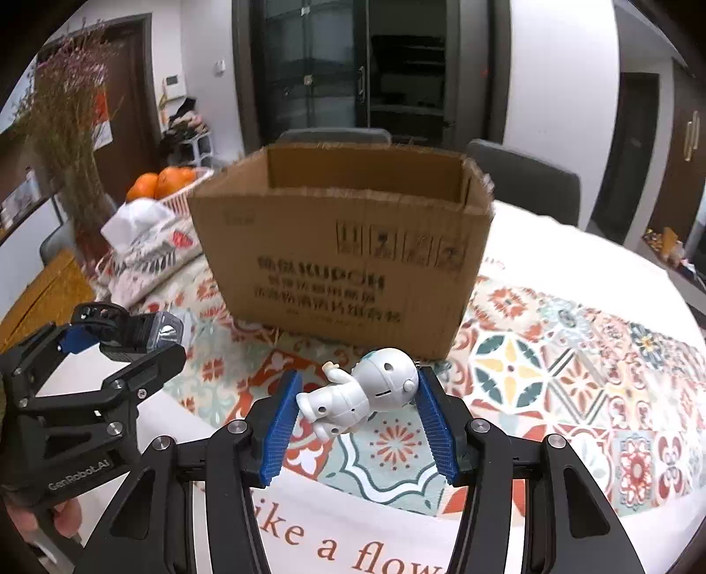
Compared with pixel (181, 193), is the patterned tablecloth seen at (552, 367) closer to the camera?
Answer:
Yes
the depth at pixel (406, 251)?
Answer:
16.5 cm
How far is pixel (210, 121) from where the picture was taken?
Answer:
138.1 cm
